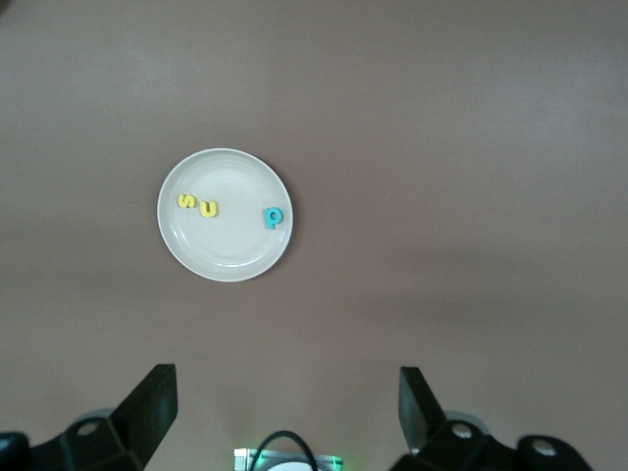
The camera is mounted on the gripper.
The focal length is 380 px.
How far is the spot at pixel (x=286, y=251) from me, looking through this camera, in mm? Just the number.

594

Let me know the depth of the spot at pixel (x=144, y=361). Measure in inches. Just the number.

25.3

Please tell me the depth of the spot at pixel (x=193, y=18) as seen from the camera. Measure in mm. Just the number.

514

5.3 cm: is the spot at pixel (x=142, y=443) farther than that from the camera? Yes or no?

Yes.

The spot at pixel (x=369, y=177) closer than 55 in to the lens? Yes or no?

Yes.

